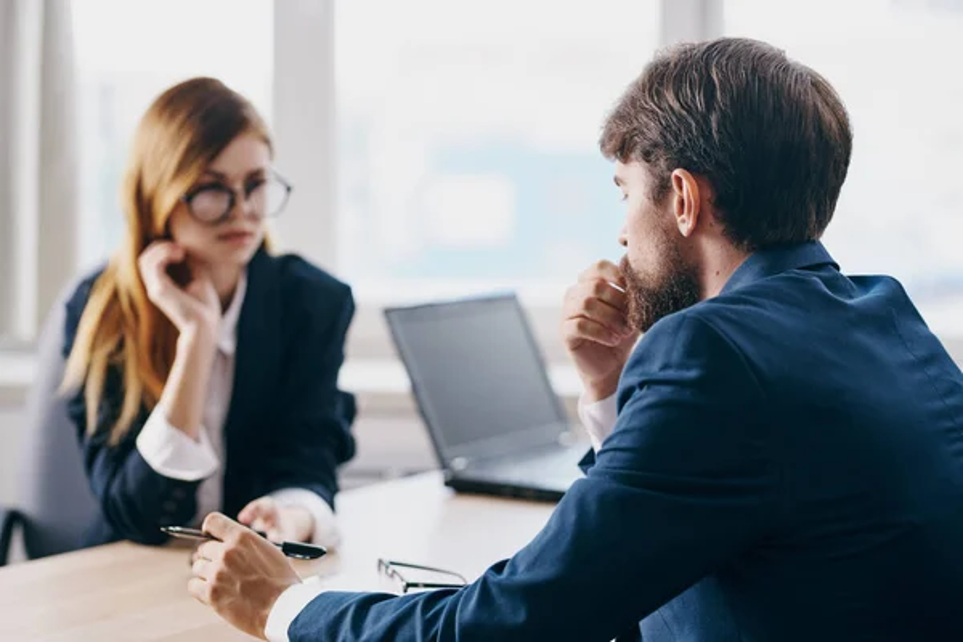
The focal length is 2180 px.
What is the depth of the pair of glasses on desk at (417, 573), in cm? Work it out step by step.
Endpoints: (377, 568), (469, 583)
Real span ≈ 9.5 cm
Apparent span = √((469 − 377)² + (583 − 568)²) = 93 px
Distance = focal length × real span ÷ apparent span = 2180 × 9.5 ÷ 93 = 222.7 cm
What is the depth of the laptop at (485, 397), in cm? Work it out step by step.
Endpoints: (460, 299), (534, 500)
Real span ≈ 26.6 cm
Apparent span = √((534 − 460)² + (500 − 299)²) = 214 px
Distance = focal length × real span ÷ apparent span = 2180 × 26.6 ÷ 214 = 271.0 cm
